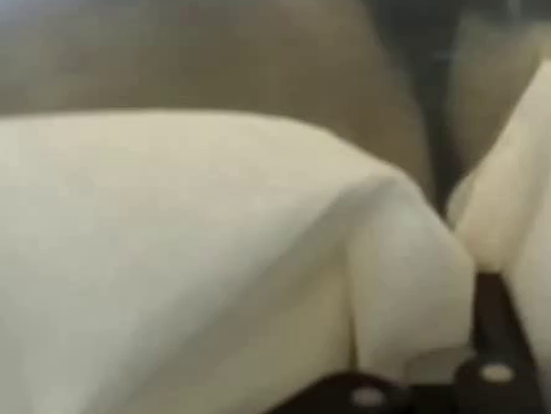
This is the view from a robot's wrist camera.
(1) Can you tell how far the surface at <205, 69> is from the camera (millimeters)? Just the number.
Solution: 147
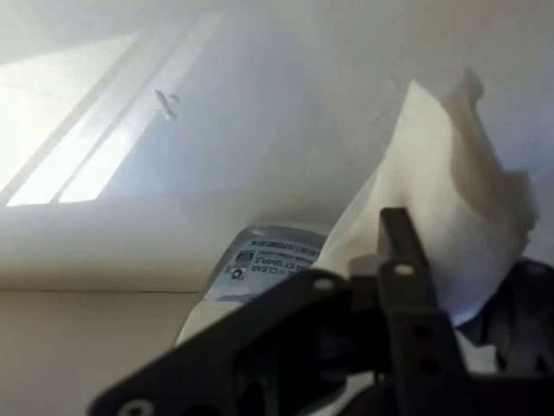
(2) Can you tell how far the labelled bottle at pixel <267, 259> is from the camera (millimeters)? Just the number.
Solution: 282
